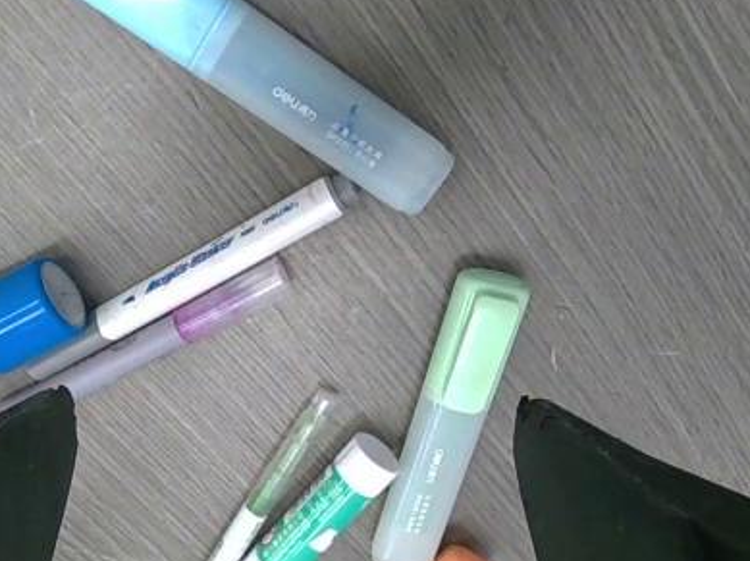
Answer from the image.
[request] Is the highlighter at 488,301 leftward or rightward of the gripper?
[reply] right
[request] How far is the highlighter at 488,301 beyond where the jaws currently end, along the gripper axis? Answer in cm.
[reply] about 7.2 cm
